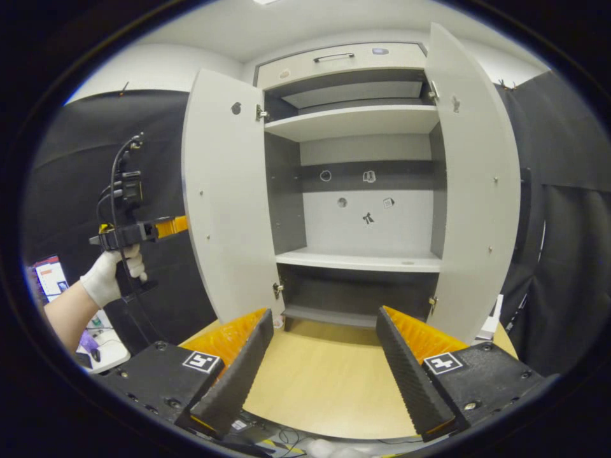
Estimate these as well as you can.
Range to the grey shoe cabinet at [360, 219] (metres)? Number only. 0.774
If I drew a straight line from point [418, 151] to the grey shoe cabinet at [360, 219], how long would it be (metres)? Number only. 0.369
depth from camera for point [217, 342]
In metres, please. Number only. 0.094
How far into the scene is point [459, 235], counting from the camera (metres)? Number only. 0.321
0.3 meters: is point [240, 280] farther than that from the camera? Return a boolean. true
